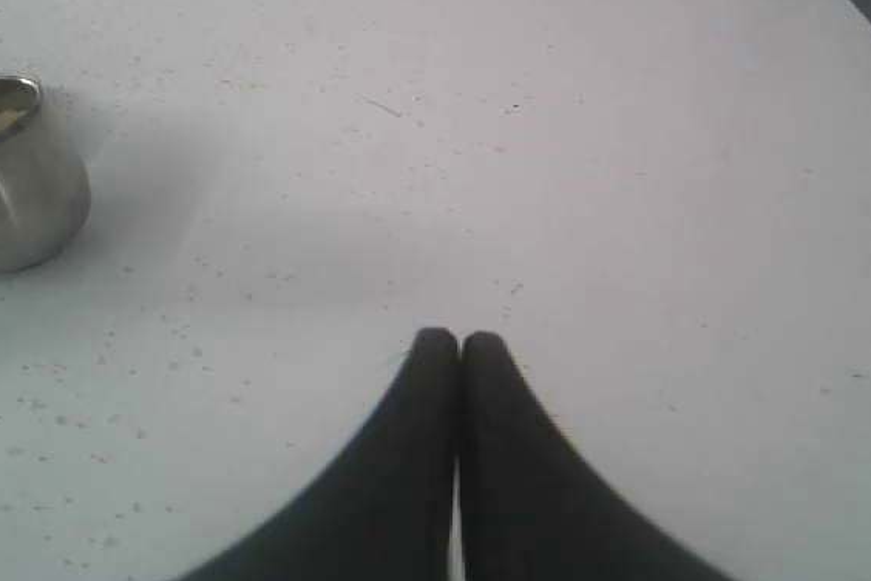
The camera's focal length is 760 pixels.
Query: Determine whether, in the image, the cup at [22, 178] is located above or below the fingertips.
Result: above
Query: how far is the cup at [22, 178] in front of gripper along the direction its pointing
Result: 22.1 cm
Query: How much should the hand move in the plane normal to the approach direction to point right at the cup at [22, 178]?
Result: 19.1 cm left / 4.5 cm down
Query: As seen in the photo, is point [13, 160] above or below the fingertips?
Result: above
